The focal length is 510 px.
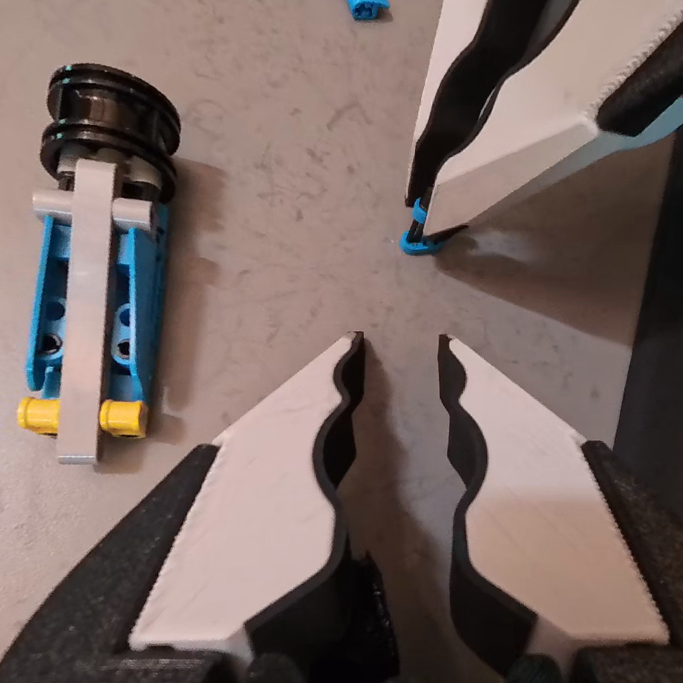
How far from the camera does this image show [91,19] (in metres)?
0.181

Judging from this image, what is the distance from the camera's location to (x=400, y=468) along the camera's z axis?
0.480 ft

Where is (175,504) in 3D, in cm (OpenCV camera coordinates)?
(-2.5, 2.6, 8.3)

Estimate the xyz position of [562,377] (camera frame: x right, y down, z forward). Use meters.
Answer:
(0.077, 0.013, 0.165)

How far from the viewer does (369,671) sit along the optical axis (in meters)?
0.125

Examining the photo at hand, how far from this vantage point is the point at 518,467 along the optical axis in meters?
0.083

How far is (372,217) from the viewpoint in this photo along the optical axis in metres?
0.174

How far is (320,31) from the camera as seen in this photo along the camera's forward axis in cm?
19.7

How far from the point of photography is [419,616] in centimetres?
13.3

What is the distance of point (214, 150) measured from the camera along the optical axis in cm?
17.3

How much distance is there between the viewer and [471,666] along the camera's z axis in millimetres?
130

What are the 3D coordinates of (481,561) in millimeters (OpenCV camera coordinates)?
(20, 31, 67)
